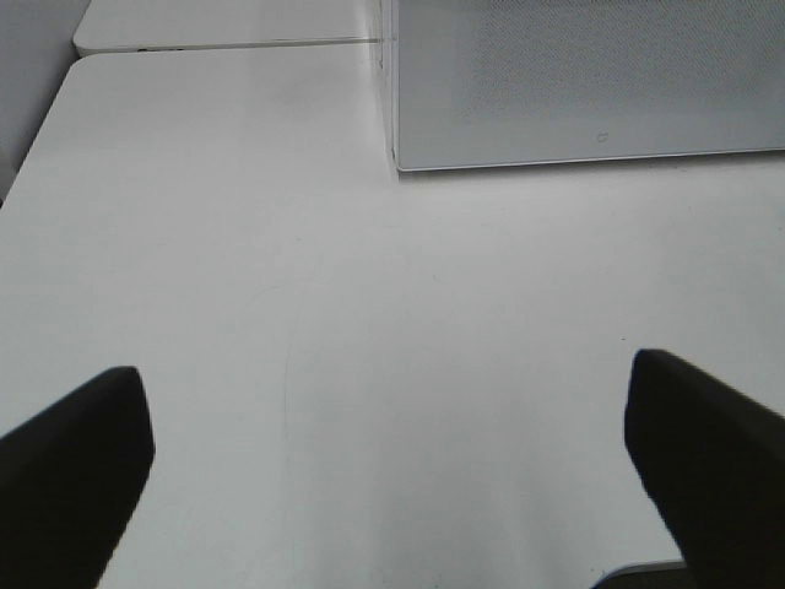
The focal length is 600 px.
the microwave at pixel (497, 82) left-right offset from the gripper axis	right: 8.8 cm
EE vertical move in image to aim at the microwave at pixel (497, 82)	up
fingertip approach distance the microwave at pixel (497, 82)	38.3 cm
